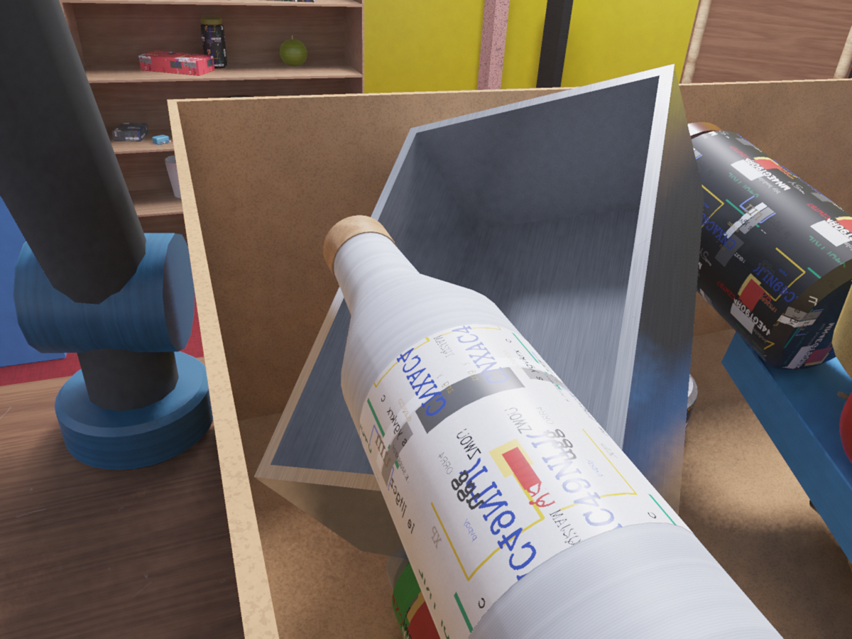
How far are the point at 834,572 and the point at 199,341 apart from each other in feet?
4.961

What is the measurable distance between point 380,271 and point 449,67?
136.84 inches

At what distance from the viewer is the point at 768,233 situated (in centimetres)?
33.4

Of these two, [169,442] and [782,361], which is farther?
[169,442]

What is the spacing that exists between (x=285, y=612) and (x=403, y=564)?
7.7cm

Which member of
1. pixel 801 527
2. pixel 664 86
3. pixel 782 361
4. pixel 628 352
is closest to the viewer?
pixel 628 352

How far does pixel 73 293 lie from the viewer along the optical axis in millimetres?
356

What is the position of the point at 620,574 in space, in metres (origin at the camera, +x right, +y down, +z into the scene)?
(0.035, 0.046, 0.117)

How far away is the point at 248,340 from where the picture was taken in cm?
42.7

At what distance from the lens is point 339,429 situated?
0.288 meters

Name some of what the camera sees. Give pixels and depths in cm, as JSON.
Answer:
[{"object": "bottle", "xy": [509, 473], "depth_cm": 14.0}]

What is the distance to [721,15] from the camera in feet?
5.930

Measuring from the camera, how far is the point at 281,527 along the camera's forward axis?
37.7cm

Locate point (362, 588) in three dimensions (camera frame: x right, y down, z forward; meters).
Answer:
(-0.034, 0.142, 0.345)

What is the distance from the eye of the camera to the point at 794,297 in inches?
12.45

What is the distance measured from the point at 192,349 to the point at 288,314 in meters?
1.286

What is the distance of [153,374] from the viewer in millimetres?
409

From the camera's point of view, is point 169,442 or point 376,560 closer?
point 376,560
